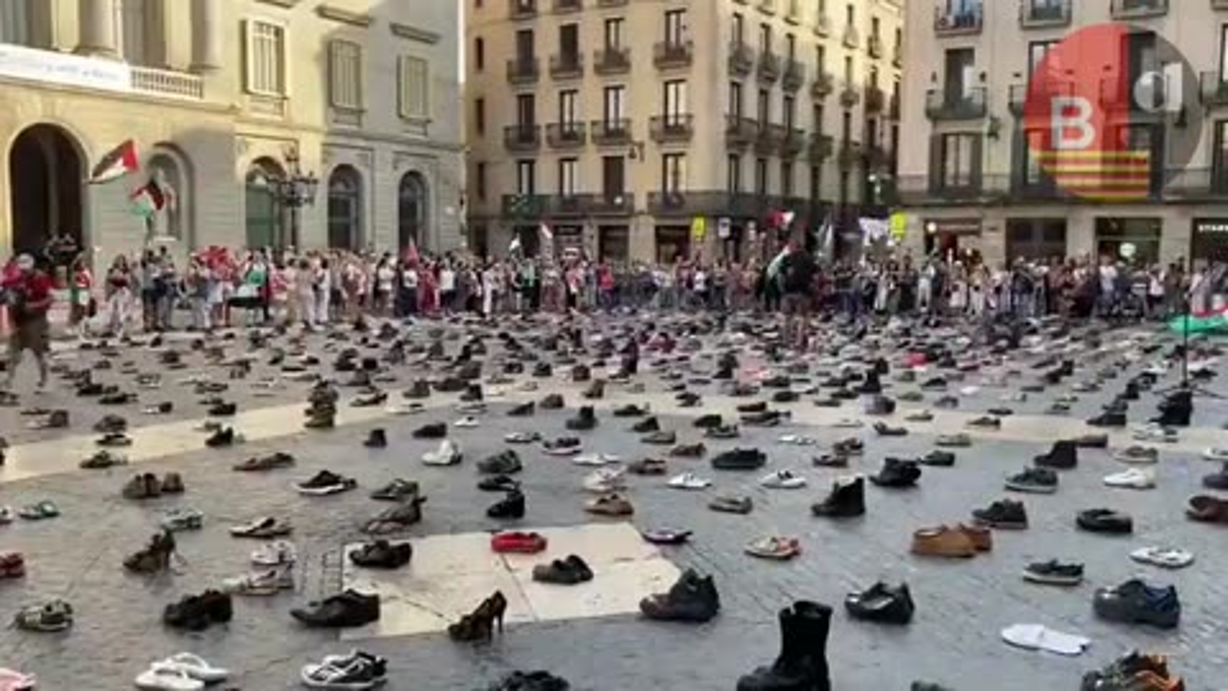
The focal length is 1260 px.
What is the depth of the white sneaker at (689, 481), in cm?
904.7
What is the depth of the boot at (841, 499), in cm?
817.2
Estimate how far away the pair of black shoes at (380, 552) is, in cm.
686.9
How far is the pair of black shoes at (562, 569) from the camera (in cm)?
657.8
